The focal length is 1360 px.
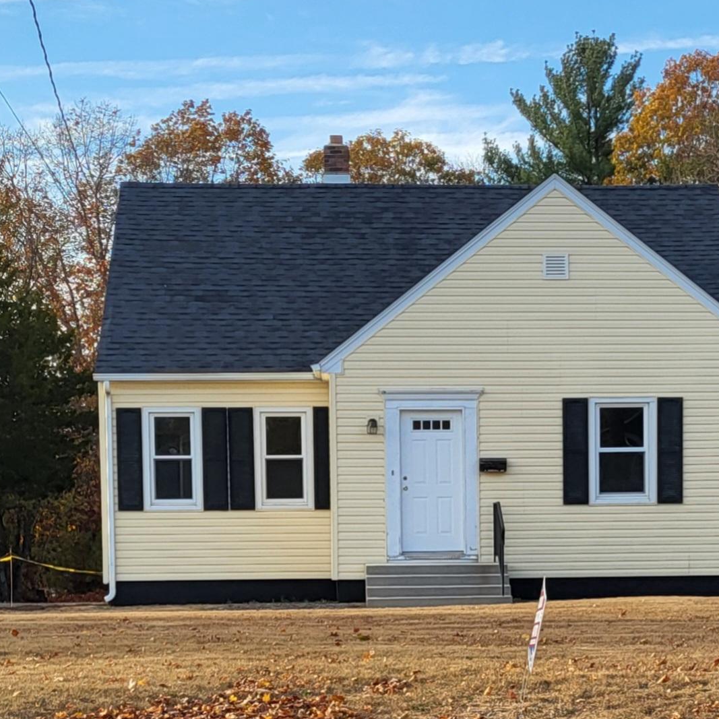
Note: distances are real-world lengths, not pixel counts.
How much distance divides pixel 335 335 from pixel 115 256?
3.70 metres

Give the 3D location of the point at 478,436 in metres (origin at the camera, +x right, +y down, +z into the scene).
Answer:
(1.66, 1.07, 19.00)

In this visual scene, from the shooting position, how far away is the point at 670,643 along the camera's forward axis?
40.9 feet

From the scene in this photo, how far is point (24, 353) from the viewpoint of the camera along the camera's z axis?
28.0 meters

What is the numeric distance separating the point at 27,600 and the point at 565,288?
15.9 m

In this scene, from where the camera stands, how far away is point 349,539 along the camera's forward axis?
1886 cm

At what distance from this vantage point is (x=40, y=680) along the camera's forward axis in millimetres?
10201

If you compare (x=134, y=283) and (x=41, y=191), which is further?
(x=41, y=191)

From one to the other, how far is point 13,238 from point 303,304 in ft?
65.7

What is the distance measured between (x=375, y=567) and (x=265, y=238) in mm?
5679

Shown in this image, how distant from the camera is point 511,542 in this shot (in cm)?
1904

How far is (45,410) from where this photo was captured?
28324 millimetres

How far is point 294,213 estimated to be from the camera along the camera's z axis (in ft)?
71.6

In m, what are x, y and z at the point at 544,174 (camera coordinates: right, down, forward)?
(5.51, -5.51, 40.42)

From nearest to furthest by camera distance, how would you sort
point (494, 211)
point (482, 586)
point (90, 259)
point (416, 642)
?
point (416, 642) → point (482, 586) → point (494, 211) → point (90, 259)

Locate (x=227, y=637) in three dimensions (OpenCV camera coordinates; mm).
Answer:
(-1278, 2680, 13284)

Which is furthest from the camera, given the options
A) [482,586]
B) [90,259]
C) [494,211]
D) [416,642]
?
[90,259]

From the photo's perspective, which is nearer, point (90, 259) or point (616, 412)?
point (616, 412)

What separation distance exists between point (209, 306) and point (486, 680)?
10929 mm

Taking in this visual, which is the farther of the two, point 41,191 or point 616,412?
point 41,191

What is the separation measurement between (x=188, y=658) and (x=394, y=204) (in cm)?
1188

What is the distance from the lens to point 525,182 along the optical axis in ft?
134

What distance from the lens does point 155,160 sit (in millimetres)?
40638
